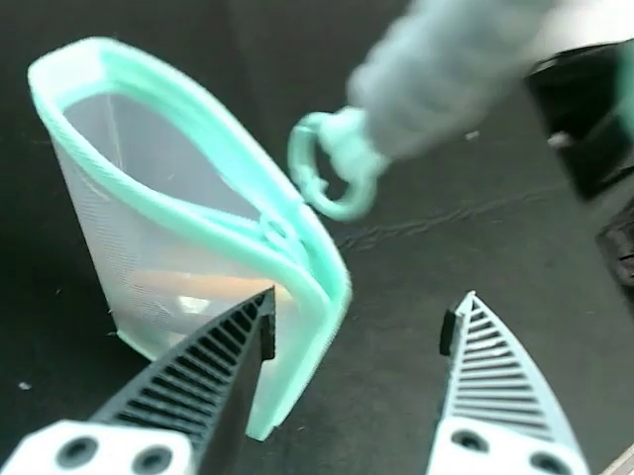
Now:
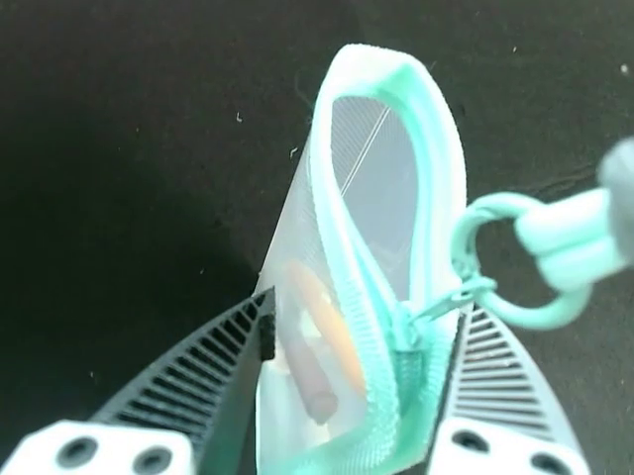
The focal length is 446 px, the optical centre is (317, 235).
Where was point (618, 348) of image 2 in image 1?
hidden
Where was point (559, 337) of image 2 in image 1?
[412, 378]
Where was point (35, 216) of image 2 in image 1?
out of view
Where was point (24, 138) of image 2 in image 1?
out of view
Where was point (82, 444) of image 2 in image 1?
on the gripper
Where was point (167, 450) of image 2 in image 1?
on the gripper
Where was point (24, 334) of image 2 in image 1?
out of view
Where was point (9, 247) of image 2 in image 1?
out of view
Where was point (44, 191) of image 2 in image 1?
out of view
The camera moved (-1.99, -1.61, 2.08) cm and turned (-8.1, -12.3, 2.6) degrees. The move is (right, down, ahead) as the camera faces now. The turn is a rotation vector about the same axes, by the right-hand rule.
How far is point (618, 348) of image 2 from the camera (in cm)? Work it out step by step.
Same point in image 1: hidden, so can't triangulate
Estimated depth ≈ 34.5 cm
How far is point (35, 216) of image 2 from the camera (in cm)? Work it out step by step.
Same point in image 1: out of view, so can't triangulate
Estimated depth ≈ 32.3 cm
